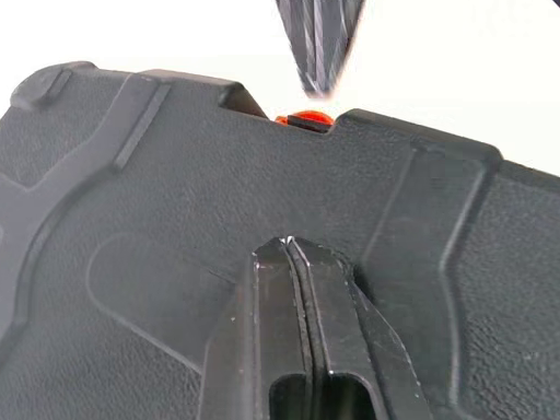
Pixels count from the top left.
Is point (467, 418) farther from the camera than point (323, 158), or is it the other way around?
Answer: Point (323, 158) lies farther out.
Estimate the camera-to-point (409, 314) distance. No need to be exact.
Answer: It's 10 cm away.
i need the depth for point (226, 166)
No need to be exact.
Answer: 13 cm, roughly.
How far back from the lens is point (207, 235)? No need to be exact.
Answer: About 12 cm from the camera.
